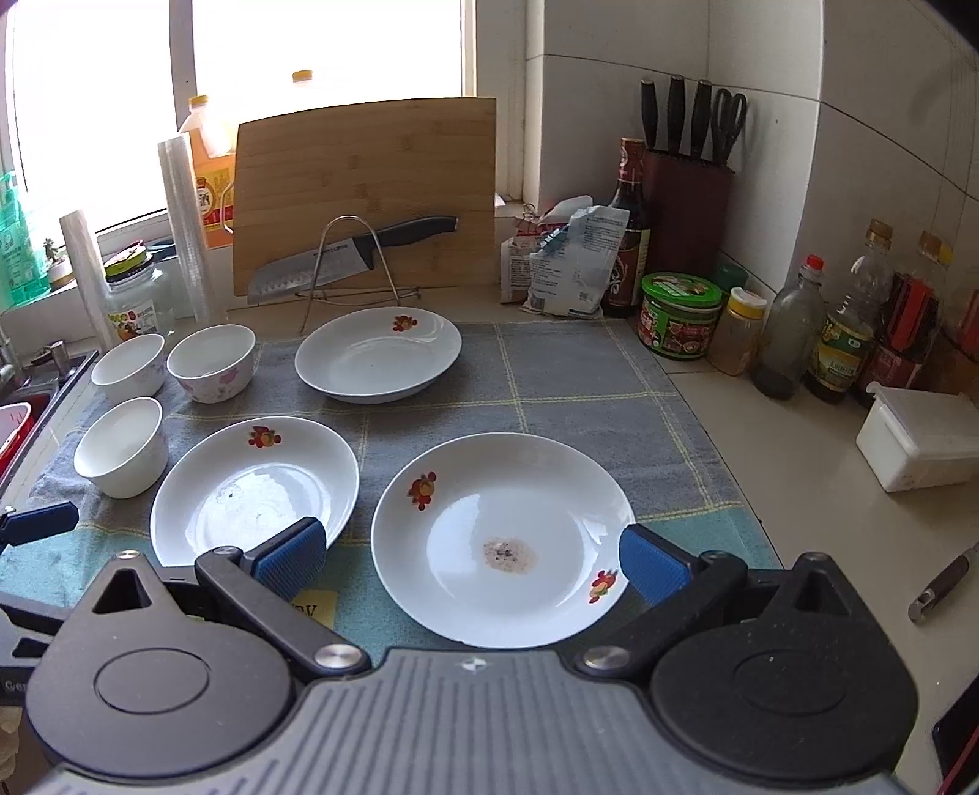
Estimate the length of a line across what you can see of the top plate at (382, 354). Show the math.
Real size ≈ 18.0 cm
Edge pixels: (294, 358), (459, 352)
Apparent size = √((459 - 294)² + (358 - 352)²) = 165 px
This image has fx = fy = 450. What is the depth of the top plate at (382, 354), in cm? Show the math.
Depth = focal length × real size / apparent size = 450 × 18.0 / 165 = 49.1 cm
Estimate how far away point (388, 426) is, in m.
0.425
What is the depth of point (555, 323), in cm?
57.6
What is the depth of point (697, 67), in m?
0.465
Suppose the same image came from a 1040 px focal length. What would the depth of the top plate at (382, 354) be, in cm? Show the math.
Depth = focal length × real size / apparent size = 1040 × 18.0 / 165 = 113.5 cm
